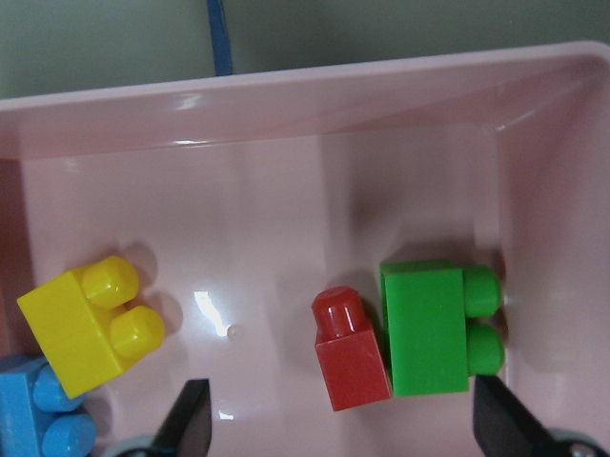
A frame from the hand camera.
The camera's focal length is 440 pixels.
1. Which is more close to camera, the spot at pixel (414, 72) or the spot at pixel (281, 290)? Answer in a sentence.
Between the spot at pixel (281, 290) and the spot at pixel (414, 72), the nearer to the camera turns out to be the spot at pixel (414, 72).
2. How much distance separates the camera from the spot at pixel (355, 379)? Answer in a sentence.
The spot at pixel (355, 379) lies at roughly 22.6 centimetres from the camera.
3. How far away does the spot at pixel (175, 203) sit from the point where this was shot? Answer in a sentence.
The spot at pixel (175, 203) appears at a camera distance of 26.1 centimetres.
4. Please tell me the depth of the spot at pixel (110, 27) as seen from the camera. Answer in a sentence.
Looking through the camera, the spot at pixel (110, 27) is about 25.8 centimetres away.
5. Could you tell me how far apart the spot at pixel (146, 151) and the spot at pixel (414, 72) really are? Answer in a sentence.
Taking depth into account, the spot at pixel (146, 151) and the spot at pixel (414, 72) are 17.4 centimetres apart.
